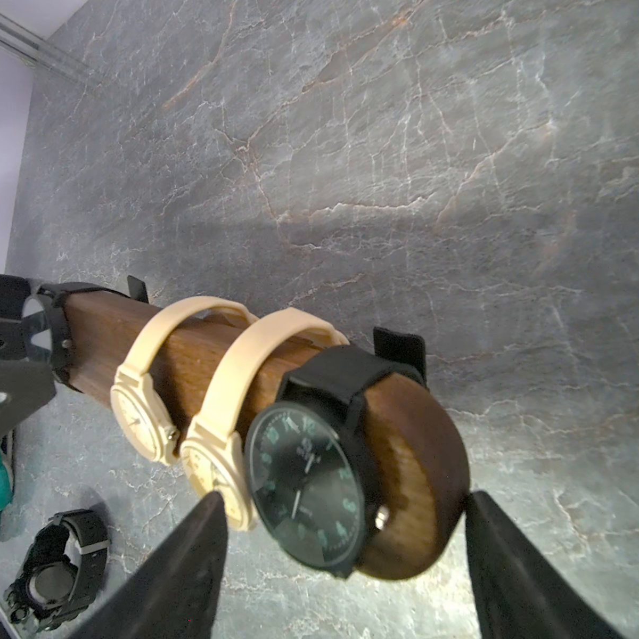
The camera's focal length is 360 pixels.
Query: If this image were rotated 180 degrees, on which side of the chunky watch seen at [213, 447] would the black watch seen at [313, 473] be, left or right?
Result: left
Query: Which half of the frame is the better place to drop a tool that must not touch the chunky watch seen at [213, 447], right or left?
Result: right
